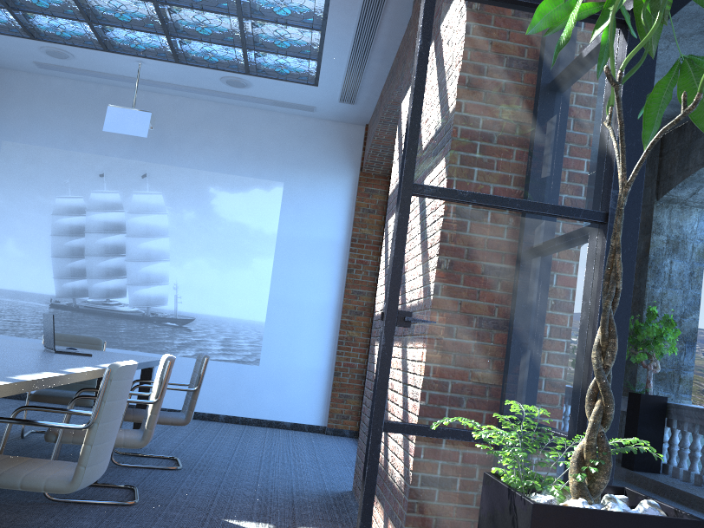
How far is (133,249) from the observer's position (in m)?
9.67

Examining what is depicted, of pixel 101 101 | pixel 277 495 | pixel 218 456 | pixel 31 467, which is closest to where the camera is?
pixel 31 467

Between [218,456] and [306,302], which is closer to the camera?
[218,456]

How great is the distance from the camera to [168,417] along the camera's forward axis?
603cm

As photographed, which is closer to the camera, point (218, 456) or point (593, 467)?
point (593, 467)

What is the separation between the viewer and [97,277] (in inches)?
378

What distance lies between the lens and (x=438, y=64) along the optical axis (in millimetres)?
2773

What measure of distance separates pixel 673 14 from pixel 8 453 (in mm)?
5416

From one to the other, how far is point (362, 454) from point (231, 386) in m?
4.30

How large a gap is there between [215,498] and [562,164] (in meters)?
3.46

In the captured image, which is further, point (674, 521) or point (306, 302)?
point (306, 302)

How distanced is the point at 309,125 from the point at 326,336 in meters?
2.73

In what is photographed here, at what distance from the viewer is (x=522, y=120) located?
2.78m

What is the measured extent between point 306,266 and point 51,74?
12.8ft

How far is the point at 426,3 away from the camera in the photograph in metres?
2.75

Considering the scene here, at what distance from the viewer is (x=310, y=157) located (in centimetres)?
999

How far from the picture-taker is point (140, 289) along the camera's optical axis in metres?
9.64

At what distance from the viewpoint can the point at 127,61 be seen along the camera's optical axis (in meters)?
8.88

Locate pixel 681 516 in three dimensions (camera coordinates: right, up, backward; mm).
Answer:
(612, -468, -1384)

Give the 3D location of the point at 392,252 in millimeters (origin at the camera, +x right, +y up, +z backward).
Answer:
(141, 39, -2676)

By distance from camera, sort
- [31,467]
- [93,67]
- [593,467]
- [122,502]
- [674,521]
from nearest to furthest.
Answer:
[674,521]
[593,467]
[31,467]
[122,502]
[93,67]

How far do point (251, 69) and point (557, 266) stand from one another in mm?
6520

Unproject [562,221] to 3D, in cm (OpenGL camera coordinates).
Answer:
(76, 15, -276)
